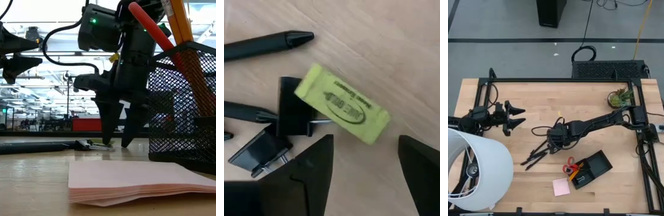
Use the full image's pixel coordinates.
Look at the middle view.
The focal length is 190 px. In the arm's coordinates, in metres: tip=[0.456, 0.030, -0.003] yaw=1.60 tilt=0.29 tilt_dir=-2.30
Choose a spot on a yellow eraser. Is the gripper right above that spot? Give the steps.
Yellow eraser: at (341, 112)
Spot straight below the gripper: (366, 141)
Error right in the picture ≈ -0.012 m
Error up in the picture ≈ 0.017 m
Picture right, in the arm's axes = (cos(yaw), sin(yaw)) = (cos(1.60), sin(1.60)) = (-0.029, 1.000)
Picture up, in the arm's axes = (-sin(yaw), cos(yaw)) = (-1.000, -0.029)
Move = error right × picture right + error up × picture up = -0.012 × (-0.029, 1.000) + 0.017 × (-1.000, -0.029) = (-0.017, -0.012) m
Goal = tip + move = (0.456, 0.030) + (-0.017, -0.012) = (0.439, 0.018) m
Distance to move = √((-0.017)² + (-0.012)²) = 0.021 m
Lined up (within 0.02 m)? 0.021 ≥ 0.02, so no
